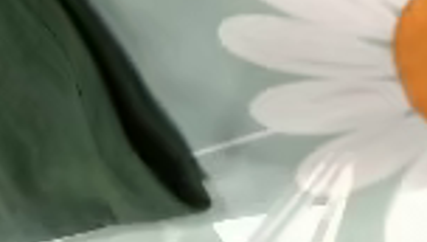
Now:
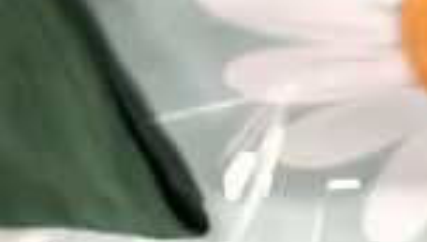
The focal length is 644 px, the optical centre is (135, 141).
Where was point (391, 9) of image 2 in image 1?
[387, 45]
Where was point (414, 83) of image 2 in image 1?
[410, 111]
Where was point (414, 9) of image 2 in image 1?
[402, 46]
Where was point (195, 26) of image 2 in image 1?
[221, 67]
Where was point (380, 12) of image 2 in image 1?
[378, 48]
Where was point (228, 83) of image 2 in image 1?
[253, 116]
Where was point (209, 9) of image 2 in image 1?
[231, 52]
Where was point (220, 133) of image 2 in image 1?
[250, 162]
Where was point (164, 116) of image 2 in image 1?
[201, 148]
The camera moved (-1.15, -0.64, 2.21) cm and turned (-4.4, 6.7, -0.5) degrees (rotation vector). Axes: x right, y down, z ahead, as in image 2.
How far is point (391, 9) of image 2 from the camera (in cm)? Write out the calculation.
Match in image 1: (387, 45)
Lens distortion: small
With the camera's turn undone = (387, 45) rotated by (4.4, -6.7, 0.5) degrees = (307, 0)
Disparity in x = 307 − 391 = -84 px
Pixels from centre = 307 − 135 = 172 px
Depth = (focal length × move right − pixels from centre × move ahead) ÷ disparity = (644 × (-1.15) − 172 × 2.21) ÷ (-84) = (-740.6 − 380.12) ÷ (-84) = -1120.72 ÷ (-84) = 13.3 cm
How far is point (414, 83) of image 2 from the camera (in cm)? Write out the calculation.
Match in image 1: (410, 111)
Lens distortion: small
With the camera's turn undone = (410, 111) rotated by (4.4, -6.7, 0.5) degrees = (327, 65)
Disparity in x = 327 − 414 = -87 px
Pixels from centre = 327 − 135 = 192 px
Depth = (focal length × move right − pixels from centre × move ahead) ÷ disparity = (644 × (-1.15) − 192 × 2.21) ÷ (-87) = (-740.6 − 424.32) ÷ (-87) = -1164.92 ÷ (-87) = 13.4 cm
